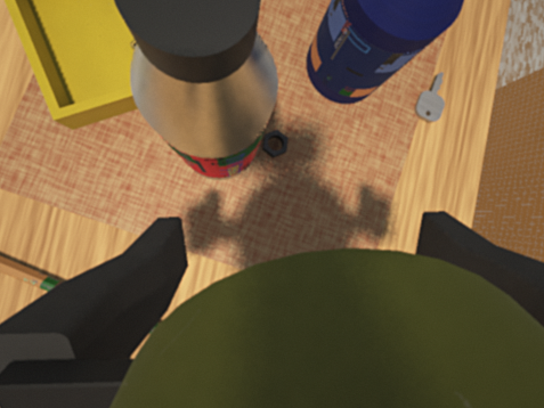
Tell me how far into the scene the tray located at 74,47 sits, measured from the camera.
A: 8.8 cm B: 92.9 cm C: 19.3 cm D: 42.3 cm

C: 19.3 cm

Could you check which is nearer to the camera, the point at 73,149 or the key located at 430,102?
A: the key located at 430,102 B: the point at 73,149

B: the point at 73,149

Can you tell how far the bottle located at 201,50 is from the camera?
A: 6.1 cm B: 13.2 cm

A: 6.1 cm

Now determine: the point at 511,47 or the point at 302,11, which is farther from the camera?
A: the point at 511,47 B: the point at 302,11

A: the point at 511,47

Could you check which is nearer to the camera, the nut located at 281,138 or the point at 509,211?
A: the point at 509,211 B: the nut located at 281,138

B: the nut located at 281,138

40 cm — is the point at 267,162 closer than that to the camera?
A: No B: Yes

B: Yes

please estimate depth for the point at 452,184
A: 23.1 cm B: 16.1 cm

A: 23.1 cm

